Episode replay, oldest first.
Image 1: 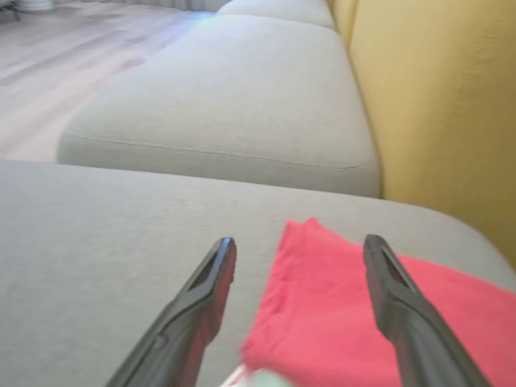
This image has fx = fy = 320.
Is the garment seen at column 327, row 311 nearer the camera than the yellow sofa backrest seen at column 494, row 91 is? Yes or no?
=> yes
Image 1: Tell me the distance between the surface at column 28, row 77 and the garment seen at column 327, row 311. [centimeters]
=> 195.9
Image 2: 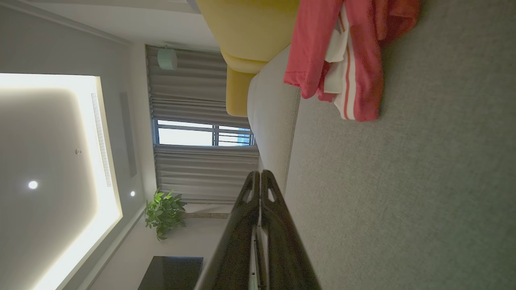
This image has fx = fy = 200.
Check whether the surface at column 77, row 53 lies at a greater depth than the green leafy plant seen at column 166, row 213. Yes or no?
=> no
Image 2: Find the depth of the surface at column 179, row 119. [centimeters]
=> 366.6
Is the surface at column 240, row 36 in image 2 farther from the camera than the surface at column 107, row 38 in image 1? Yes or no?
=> no
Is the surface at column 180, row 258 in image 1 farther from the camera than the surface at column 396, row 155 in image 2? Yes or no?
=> yes
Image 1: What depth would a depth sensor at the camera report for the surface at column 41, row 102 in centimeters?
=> 143.7
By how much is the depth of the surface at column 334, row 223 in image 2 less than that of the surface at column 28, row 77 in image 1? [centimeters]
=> 144.7
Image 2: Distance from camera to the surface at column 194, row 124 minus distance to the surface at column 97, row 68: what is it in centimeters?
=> 126.1
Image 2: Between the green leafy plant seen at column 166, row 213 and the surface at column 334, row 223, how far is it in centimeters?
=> 354.9
